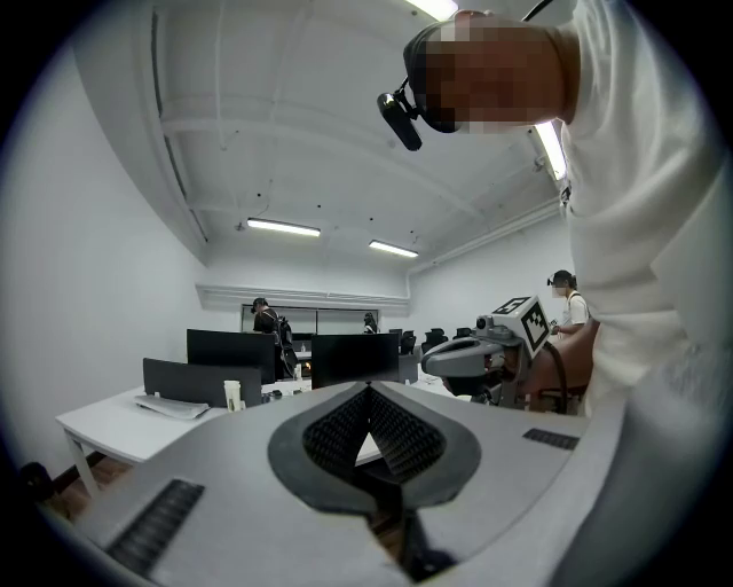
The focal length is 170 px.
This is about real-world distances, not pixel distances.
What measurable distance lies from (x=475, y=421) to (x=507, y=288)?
373.6 cm

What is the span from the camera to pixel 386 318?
4.848 m

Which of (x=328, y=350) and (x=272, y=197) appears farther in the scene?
(x=272, y=197)

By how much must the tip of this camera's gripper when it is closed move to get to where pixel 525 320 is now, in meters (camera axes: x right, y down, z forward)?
(0.194, -0.021, 0.067)

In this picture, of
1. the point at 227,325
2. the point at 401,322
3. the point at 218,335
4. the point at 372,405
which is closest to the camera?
the point at 372,405

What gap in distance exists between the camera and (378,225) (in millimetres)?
3593

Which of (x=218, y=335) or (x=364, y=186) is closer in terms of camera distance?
(x=218, y=335)

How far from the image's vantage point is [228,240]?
3294 mm

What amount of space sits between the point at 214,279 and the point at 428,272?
516.3cm

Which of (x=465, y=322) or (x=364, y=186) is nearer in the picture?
(x=364, y=186)

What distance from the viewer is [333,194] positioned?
266.8 centimetres

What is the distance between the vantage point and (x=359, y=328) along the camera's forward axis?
4667mm

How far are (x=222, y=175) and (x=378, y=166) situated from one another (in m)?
2.387

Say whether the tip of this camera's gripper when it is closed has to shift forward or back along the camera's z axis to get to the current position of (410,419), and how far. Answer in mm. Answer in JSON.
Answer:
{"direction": "back", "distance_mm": 45}

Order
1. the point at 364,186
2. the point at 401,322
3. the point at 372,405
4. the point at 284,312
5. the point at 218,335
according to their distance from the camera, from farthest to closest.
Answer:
the point at 401,322
the point at 284,312
the point at 364,186
the point at 218,335
the point at 372,405

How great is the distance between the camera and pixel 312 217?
10.502 feet

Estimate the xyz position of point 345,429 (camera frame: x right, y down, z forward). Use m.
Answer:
(-0.011, 0.066, 0.072)

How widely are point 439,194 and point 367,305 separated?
123.23 inches

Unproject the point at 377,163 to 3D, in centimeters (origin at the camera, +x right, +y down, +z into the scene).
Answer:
(13.2, -182.1, 206.0)

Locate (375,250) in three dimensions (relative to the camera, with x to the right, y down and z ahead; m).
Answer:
(0.194, -1.193, 4.541)

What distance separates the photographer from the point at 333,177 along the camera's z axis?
232.4cm

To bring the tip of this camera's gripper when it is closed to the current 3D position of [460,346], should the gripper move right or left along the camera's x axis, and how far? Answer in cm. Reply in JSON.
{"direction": "right", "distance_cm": 12.7}

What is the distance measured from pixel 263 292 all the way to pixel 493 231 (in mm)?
4650

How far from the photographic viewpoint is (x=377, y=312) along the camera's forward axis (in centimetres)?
493.0

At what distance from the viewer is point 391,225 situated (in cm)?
358.7

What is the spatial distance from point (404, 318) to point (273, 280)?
3.678 meters

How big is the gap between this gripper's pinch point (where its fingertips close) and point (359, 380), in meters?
1.032
